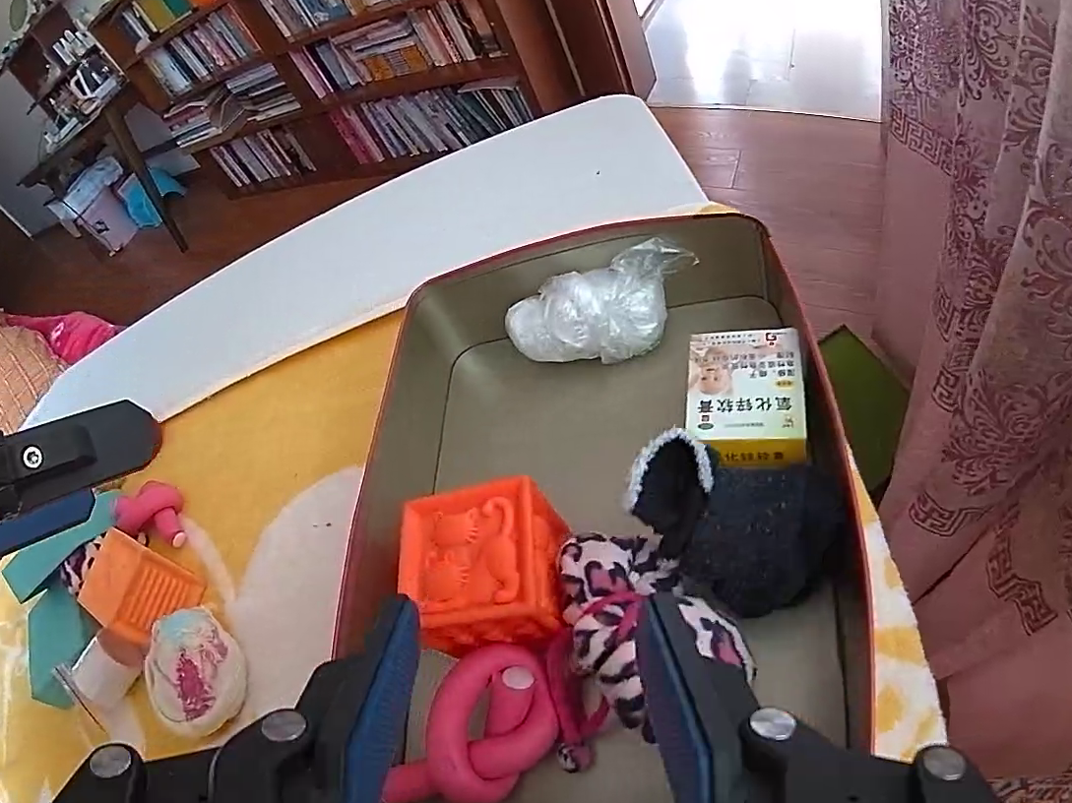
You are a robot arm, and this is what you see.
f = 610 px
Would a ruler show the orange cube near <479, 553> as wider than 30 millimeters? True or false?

True

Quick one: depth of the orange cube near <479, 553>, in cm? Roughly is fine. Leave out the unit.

21

